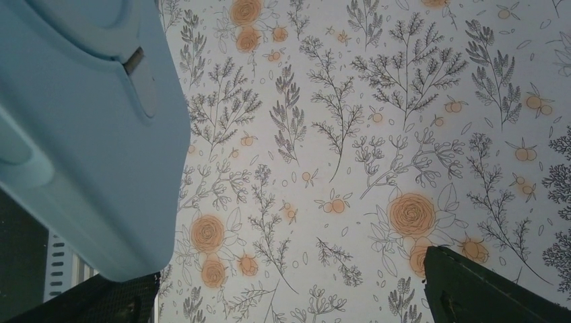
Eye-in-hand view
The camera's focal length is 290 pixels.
lateral gap to the case at [81, 134] ... Left 1.4 in
